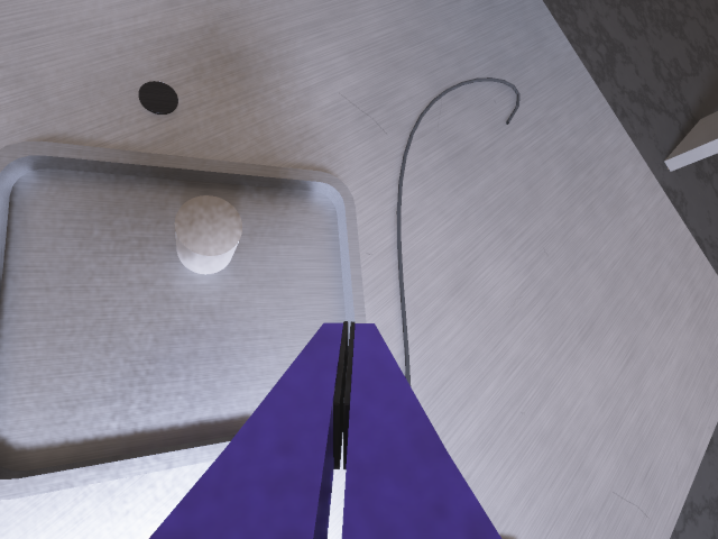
The distance between the camera and the tray at pixel (146, 322) comes out to 20.5 cm.
The cylinder at pixel (206, 234) lies at roughly 18.6 cm from the camera.
Seen from the camera, pixel (300, 216) lies at a depth of 25.4 cm.
The camera is separated from pixel (531, 307) by 32.3 cm.
The estimated depth of the coin at pixel (158, 98) from the camera is 23.4 cm.
